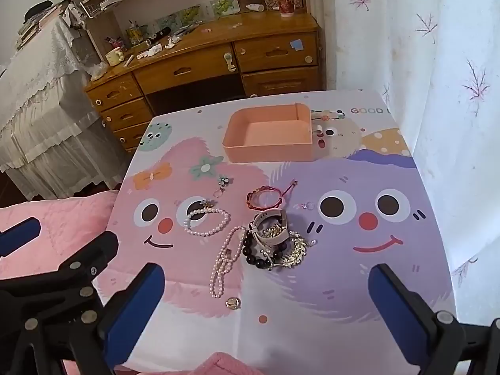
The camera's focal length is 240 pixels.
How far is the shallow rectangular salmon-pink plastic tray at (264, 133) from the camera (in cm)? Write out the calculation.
Real size ~ 18.5 cm
Edges: (225, 134), (311, 131)
Size in the image = sqrt((311 - 225)**2 + (134 - 131)**2) = 86 px
Distance = focal length * real size / size in the image = 240 * 18.5 / 86 = 51.6 cm
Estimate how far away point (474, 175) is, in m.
0.225
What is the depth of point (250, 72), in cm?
94.4
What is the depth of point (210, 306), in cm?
33.8
